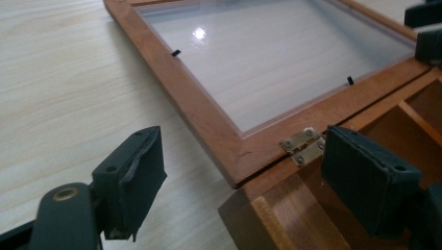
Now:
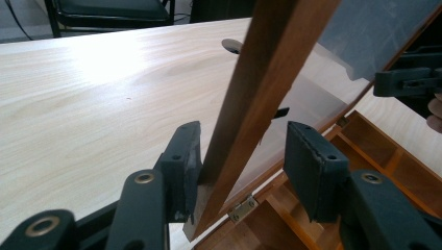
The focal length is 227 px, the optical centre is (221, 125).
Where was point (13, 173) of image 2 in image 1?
[5, 95]
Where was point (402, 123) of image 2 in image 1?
out of view
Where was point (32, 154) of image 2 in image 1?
[29, 76]
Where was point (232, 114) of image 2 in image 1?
on the gripper
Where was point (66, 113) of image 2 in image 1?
[70, 33]
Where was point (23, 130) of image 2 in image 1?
[20, 49]
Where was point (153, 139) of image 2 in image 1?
hidden
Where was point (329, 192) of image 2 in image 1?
on the gripper
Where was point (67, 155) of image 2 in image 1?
[69, 81]
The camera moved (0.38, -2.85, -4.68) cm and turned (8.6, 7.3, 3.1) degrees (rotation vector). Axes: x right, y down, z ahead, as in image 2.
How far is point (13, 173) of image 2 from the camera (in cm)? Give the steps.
In image 1: (5, 95)
Lens distortion: small
Corrected for the turn = (5, 95) rotated by (-8.6, -7.3, -3.1) degrees = (-57, 142)
Shift in x = -57 - 13 = -70 px
Pixels from centre = -57 - 221 = -278 px
Depth = (focal length * move right - pixels from centre * move ahead) / shift = (227 * 0.38 - (-278) * (-4.68)) / (-70) = (86.26 - 1301.04) / (-70) = -1214.78 / (-70) = 17.4 cm
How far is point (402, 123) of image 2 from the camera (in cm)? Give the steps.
In image 1: out of view, so can't triangulate
Depth: about 40.8 cm
